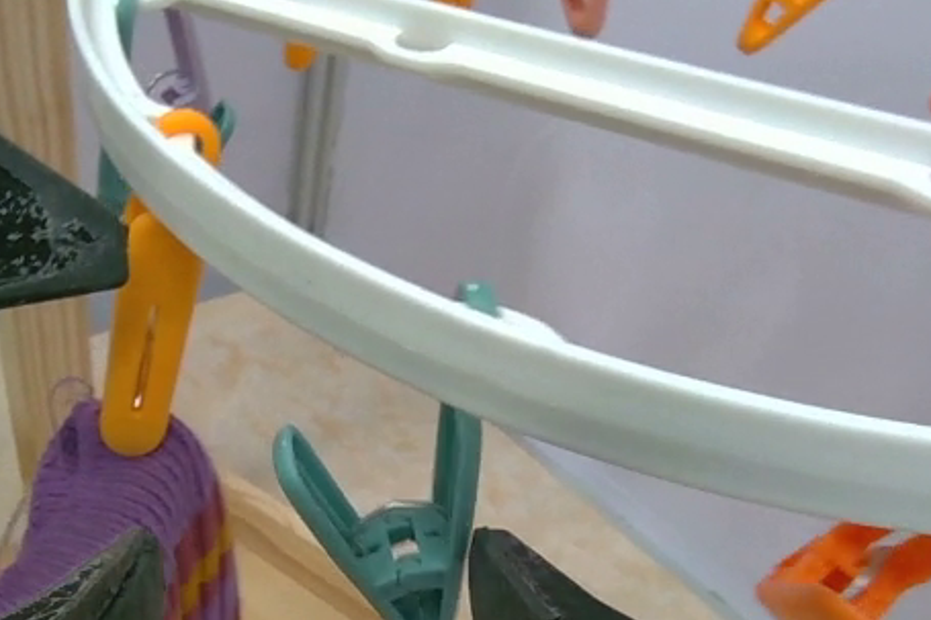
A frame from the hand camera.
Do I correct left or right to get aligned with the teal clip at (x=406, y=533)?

Right.

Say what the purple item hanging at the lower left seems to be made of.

It seems to be made of knitted or woven fabric.

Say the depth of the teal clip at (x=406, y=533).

Approximately 152 mm.

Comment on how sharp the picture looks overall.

The picture looks somewhat soft and blurry, without much fine detail.

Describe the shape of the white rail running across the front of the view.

A long curved arc

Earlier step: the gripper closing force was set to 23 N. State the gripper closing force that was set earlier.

23 N

